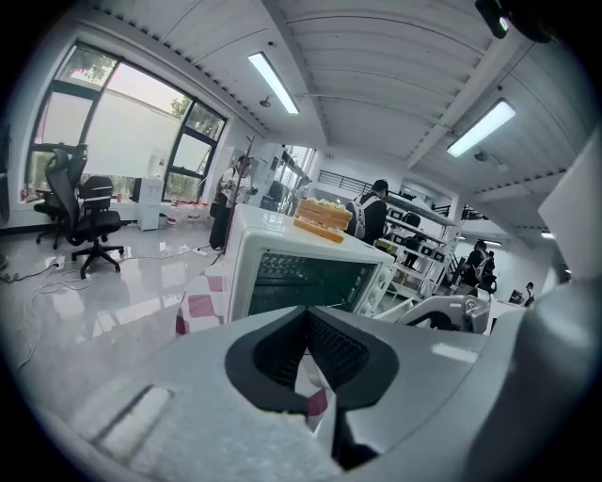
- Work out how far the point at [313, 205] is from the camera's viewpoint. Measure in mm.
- ~280 mm
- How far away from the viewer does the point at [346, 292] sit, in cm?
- ~41.6 cm
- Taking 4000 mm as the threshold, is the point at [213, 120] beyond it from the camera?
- no
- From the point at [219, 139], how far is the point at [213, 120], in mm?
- ~468 mm
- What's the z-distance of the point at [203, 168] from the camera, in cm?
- ~264.7 cm
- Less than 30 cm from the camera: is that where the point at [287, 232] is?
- yes
